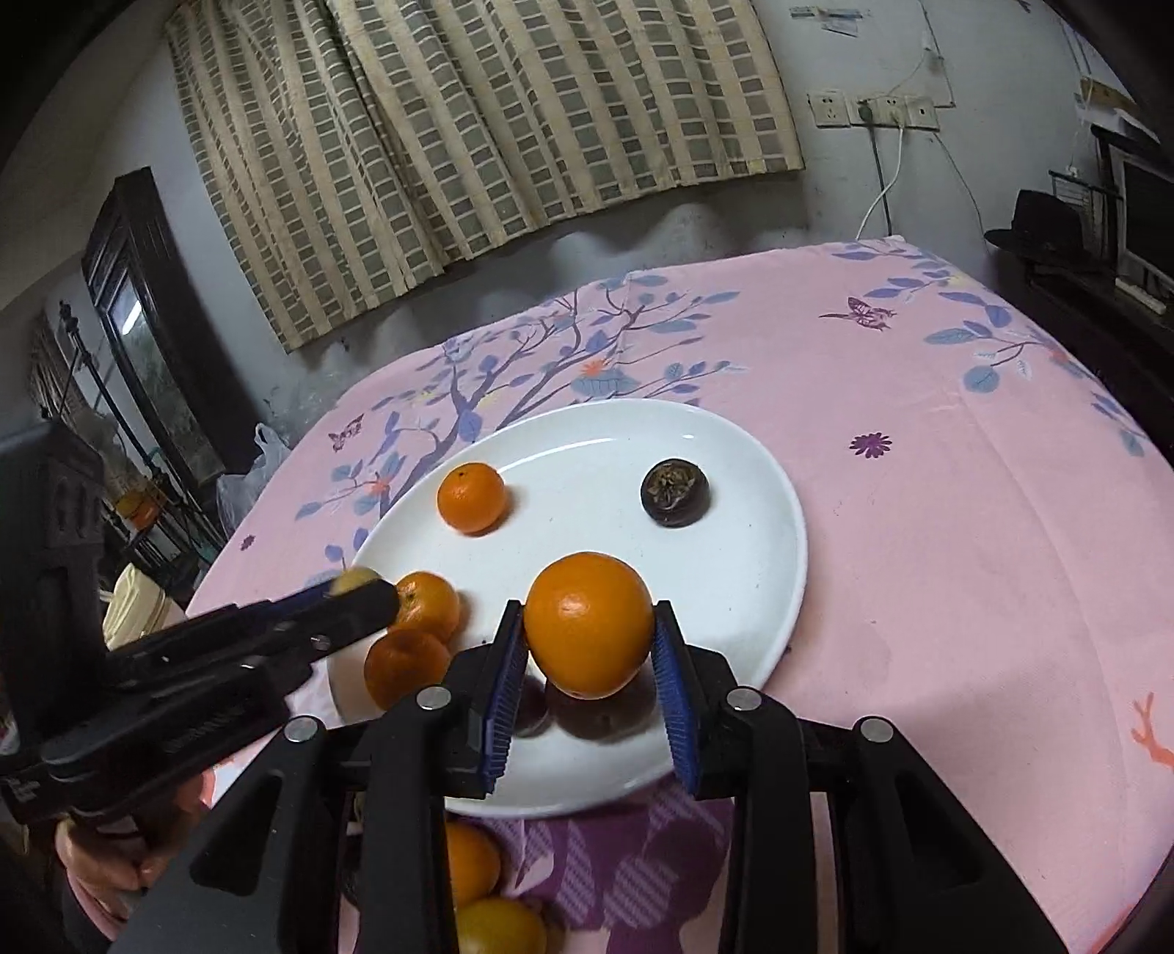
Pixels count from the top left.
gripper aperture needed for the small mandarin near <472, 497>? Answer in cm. That'd be about 5 centimetres.
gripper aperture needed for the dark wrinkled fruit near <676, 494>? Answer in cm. That'd be about 4 centimetres.
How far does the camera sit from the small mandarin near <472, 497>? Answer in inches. The camera is 11 inches from the small mandarin near <472, 497>.
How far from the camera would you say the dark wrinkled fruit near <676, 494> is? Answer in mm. Estimated at 230 millimetres.
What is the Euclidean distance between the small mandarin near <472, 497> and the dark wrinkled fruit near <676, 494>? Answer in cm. Approximately 12 centimetres.
